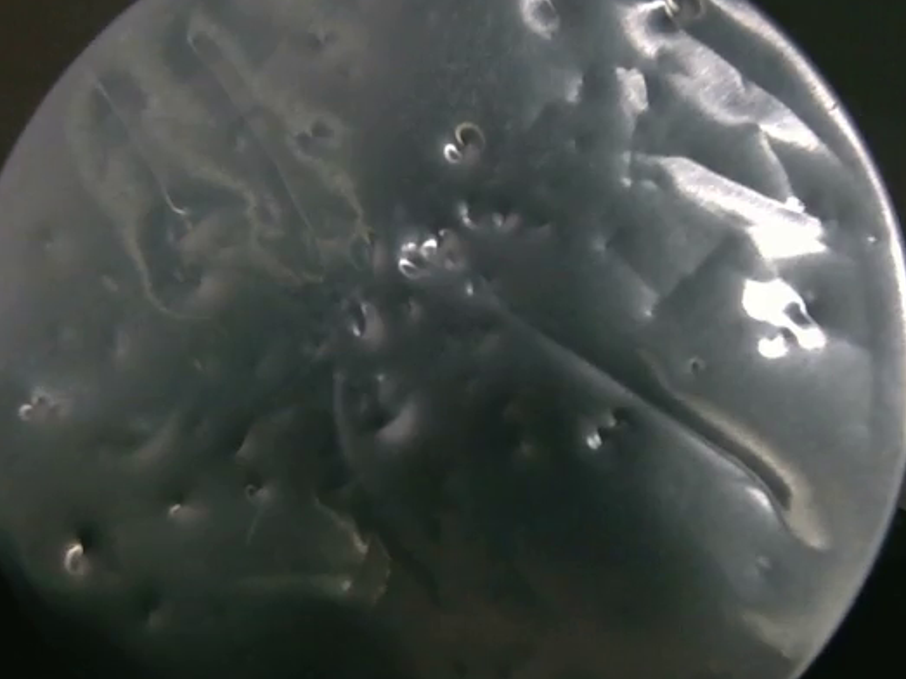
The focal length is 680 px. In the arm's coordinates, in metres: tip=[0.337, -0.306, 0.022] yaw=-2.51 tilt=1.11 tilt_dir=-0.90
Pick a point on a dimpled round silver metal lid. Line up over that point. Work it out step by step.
Dimpled round silver metal lid: at (440, 329)
Spot straight below the gripper: (470, 425)
Error right in the image ~ 0.005 m (as if seen from straight overhead; perspective puts the point's pixel left of the landing spot)
Error up in the image ~ -0.001 m
Image right, in the arm's axes = (cos(yaw), sin(yaw)) = (cos(-2.51), sin(-2.51)) = (-0.807, -0.590)
Image up, in the arm's axes = (-sin(yaw), cos(yaw)) = (0.590, -0.807)
Move = error right * image right + error up * image up = 0.005 * (-0.807, -0.590) + (-0.001) * (0.590, -0.807) = (-0.005, -0.002) m
Target = tip + move = (0.337, -0.306) + (-0.005, -0.002) = (0.332, -0.308) m
Distance to move = sqrt((-0.005)**2 + (-0.002)**2) = 0.005 m
Lined up before moving (within 0.02 m)? 0.005 < 0.02, so yes
